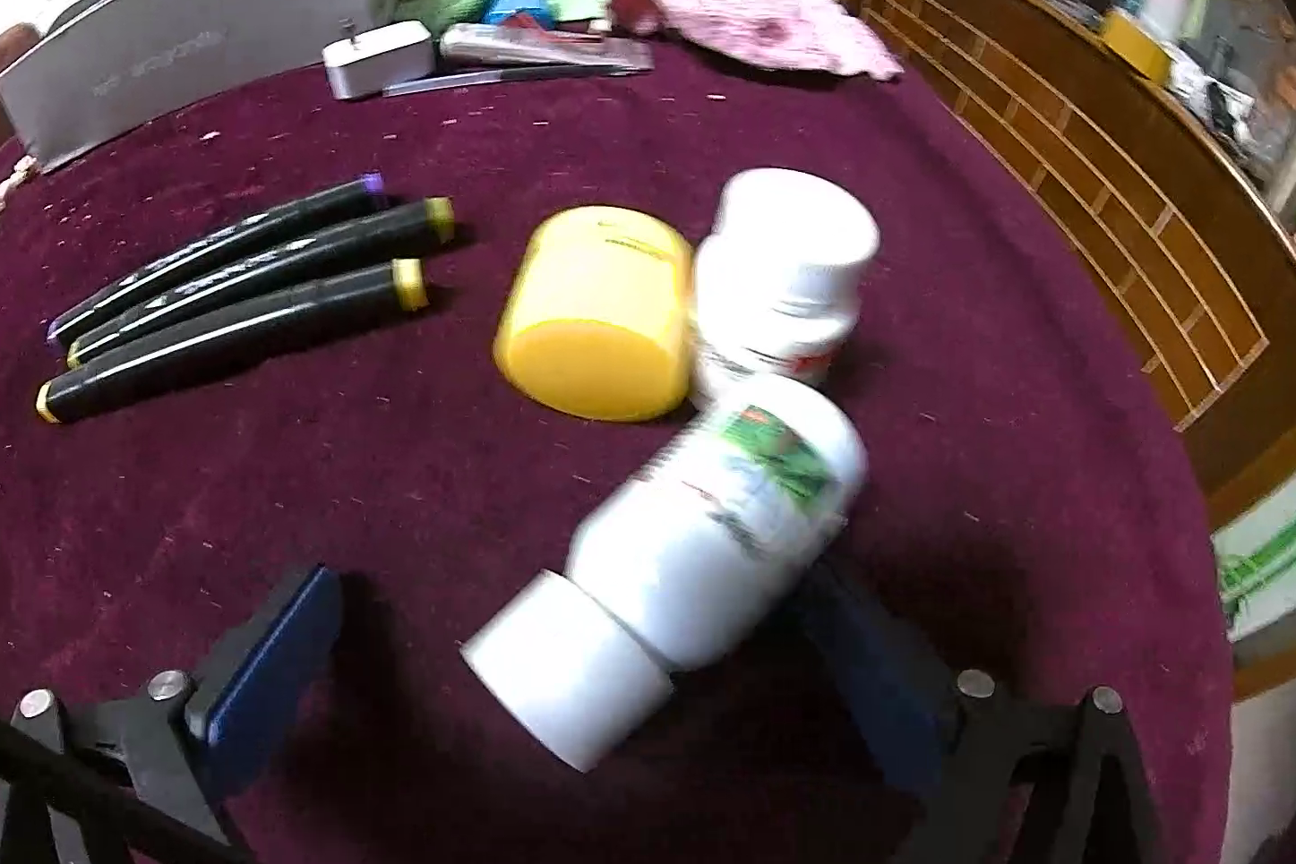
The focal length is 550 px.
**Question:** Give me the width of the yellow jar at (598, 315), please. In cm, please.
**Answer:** 4.0

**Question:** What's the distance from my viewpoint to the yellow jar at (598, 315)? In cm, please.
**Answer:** 10.5

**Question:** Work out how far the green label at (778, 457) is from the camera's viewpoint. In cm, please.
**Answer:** 9.0

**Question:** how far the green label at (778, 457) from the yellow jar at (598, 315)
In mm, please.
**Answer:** 43

